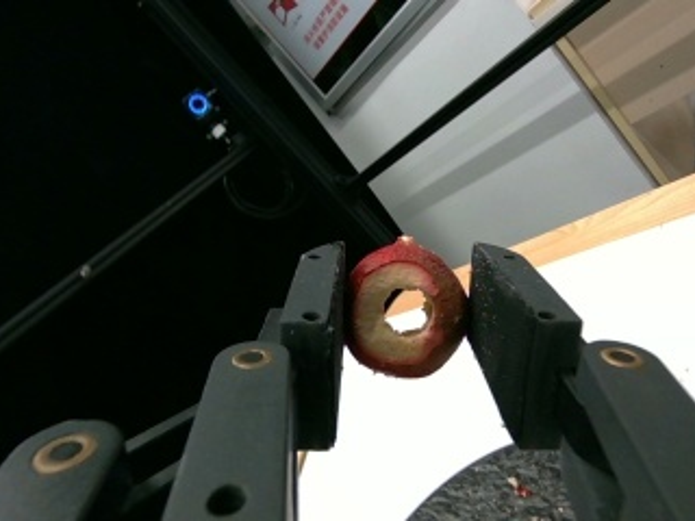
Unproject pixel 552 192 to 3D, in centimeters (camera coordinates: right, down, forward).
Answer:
(63.2, -21.0, 141.7)

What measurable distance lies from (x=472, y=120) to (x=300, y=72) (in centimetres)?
59.9

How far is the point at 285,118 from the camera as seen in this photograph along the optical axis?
1.395 m

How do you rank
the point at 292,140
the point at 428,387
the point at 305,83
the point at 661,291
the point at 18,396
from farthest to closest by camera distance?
the point at 305,83
the point at 292,140
the point at 18,396
the point at 428,387
the point at 661,291

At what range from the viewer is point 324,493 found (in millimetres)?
399

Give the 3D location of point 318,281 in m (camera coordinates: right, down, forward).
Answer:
(-0.005, 0.004, 0.091)

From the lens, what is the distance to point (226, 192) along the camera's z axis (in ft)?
4.538

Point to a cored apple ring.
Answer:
(407, 311)

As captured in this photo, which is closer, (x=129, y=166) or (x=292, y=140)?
(x=129, y=166)

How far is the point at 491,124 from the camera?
1.399 metres

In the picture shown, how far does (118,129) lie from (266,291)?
58.6cm

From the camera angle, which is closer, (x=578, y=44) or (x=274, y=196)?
(x=578, y=44)

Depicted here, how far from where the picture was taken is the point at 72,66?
123.5cm

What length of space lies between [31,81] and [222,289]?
0.685 m

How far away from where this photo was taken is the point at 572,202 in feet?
4.616

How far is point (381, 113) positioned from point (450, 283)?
59.82 inches

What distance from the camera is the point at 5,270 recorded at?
3.498 ft

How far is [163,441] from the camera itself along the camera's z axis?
0.225 ft
